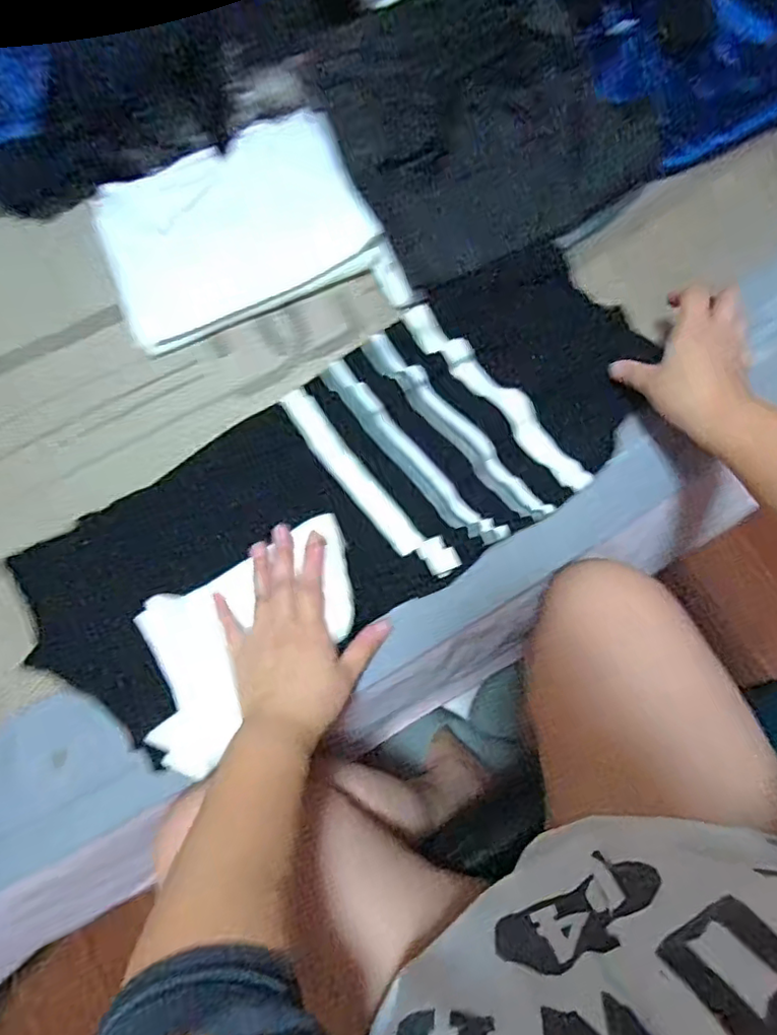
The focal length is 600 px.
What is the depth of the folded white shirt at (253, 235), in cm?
60.6
